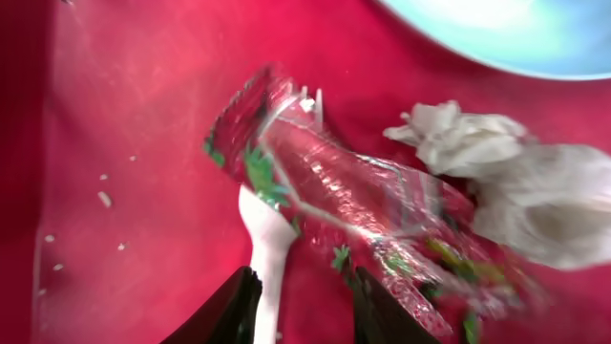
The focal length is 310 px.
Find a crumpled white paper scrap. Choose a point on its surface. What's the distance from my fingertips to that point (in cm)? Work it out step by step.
Where the fingertips would meet: pixel (303, 282), depth ~ 9.5 cm
Crumpled white paper scrap: pixel (496, 172), depth ~ 9.4 cm
Ahead = object depth - fingertip depth = 9.4 - 9.5 = -0.1 cm
Right of the fingertips ~ 5.9 cm
Down from the fingertips ~ -3.4 cm
Distance = sqrt(ahead**2 + right**2 + down**2) = sqrt((-0.1)**2 + 5.9**2 + (-3.4)**2) = 6.8 cm
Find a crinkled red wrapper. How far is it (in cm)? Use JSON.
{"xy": [353, 191], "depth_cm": 9.9}
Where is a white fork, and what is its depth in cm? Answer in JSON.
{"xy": [270, 238], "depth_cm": 10.9}
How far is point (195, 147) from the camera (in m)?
0.107
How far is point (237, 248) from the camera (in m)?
0.114
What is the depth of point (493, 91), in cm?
11.2
